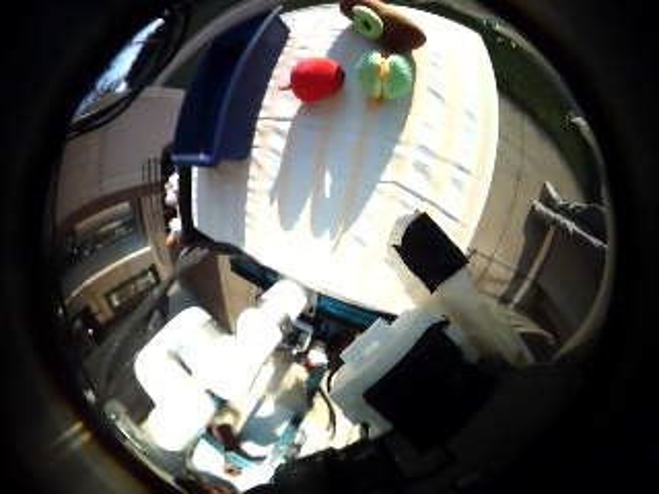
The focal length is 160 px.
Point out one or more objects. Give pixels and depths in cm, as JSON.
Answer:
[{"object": "white-covered worktop", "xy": [412, 186], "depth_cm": 21.4}]

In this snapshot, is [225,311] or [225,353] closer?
[225,353]

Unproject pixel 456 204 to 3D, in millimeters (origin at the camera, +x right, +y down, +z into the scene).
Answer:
(198, -60, 198)

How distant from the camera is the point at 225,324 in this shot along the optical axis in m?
2.512

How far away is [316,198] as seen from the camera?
27.2 cm

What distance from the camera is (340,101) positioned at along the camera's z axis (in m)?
0.203

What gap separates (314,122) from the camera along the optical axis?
22.8cm

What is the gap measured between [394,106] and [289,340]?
0.754 metres

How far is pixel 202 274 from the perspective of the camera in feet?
7.198

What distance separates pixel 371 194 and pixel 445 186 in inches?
4.70

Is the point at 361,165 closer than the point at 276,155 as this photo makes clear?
Yes

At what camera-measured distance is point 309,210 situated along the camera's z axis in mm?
284

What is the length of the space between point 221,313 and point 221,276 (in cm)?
106.7

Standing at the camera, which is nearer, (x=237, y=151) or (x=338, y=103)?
(x=338, y=103)

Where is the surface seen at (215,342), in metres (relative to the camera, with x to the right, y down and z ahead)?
(-0.189, 0.166, 0.192)

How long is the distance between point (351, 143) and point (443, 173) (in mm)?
153

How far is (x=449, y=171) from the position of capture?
0.187 metres

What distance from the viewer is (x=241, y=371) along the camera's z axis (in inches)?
6.89
